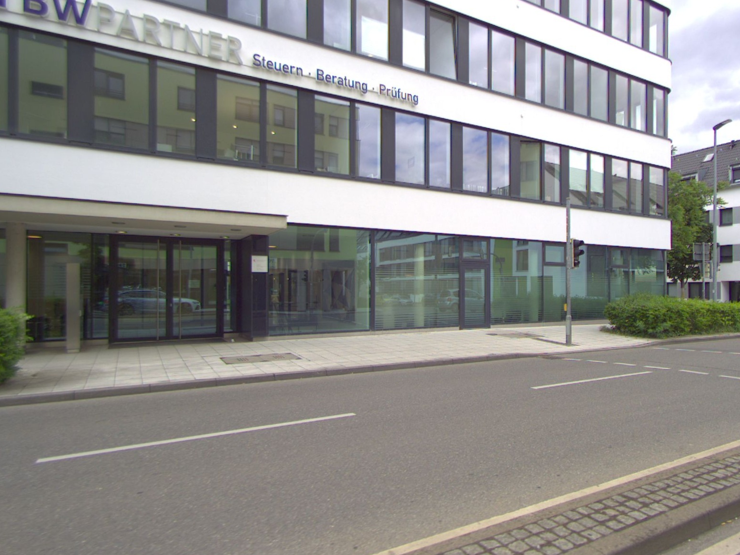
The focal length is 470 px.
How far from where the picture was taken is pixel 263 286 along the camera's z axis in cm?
1312

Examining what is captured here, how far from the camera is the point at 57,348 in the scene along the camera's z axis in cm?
1249

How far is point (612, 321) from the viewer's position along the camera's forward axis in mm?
16009

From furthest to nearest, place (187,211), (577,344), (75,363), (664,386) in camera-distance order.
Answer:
(577,344) > (187,211) > (75,363) > (664,386)

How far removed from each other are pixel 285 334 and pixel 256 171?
440 centimetres

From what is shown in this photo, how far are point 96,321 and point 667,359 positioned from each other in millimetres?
14130

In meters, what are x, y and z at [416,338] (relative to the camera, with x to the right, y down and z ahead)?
(1.43, 1.78, 14.29)

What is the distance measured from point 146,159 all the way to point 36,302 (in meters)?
5.08

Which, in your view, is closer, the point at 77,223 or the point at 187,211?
the point at 77,223

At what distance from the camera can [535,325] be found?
17820 mm

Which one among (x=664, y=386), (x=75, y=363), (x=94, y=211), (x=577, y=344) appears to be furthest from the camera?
(x=577, y=344)

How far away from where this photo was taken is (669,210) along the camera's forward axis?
23.5 meters

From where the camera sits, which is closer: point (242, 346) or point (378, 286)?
point (242, 346)

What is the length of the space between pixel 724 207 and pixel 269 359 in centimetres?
3905

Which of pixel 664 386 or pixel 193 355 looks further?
pixel 193 355

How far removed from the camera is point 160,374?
9.15m

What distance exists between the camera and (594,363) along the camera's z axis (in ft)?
32.6

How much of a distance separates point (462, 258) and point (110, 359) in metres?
10.8

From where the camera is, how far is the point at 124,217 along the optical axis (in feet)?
33.4

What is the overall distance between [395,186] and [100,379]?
951cm

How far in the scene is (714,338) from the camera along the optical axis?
15152 millimetres

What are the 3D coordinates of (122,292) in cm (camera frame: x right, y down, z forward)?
(-663, 41, 1317)

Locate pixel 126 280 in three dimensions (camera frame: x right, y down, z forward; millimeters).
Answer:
(-6540, 95, 13211)
